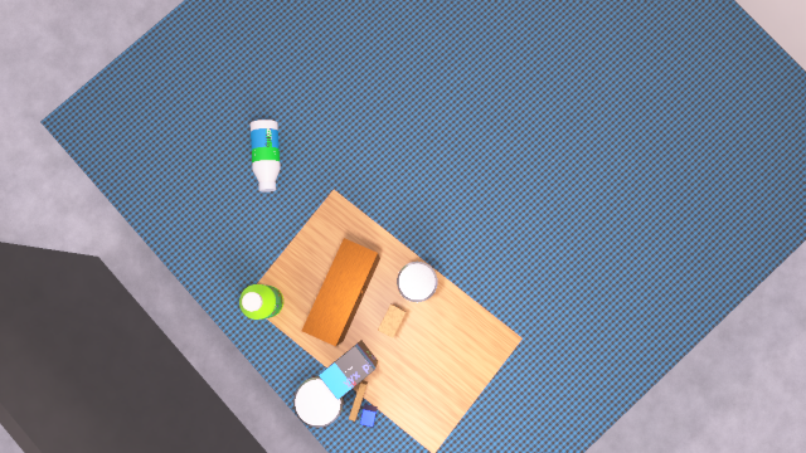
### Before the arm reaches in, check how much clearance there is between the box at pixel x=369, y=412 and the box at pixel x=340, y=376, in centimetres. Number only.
4.3

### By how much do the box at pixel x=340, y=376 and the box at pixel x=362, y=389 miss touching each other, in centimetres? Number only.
0.7

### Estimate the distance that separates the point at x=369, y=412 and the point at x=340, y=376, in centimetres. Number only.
13.3

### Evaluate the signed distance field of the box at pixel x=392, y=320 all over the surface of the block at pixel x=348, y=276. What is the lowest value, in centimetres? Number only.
4.9

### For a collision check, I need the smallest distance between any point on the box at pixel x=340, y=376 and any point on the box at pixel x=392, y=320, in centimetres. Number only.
3.7

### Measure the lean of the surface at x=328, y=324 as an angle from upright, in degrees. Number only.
90

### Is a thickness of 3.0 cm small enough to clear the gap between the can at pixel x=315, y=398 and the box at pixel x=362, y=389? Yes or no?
No.

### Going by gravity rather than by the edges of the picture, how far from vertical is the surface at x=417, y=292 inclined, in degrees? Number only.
88

